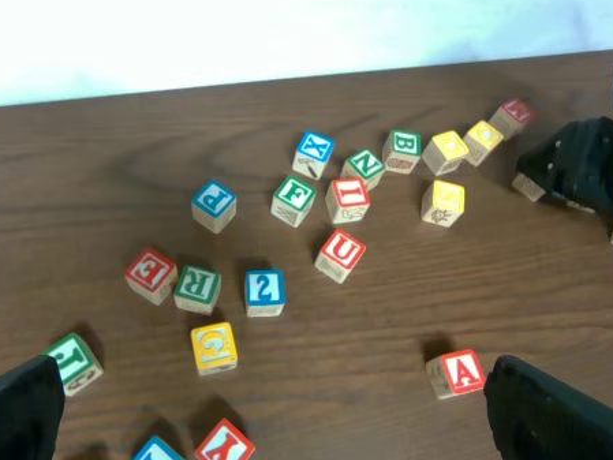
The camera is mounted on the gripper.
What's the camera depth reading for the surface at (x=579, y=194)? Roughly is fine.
About 38 centimetres
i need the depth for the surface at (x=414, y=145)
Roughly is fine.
About 45 centimetres
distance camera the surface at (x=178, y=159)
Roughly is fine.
About 43 centimetres
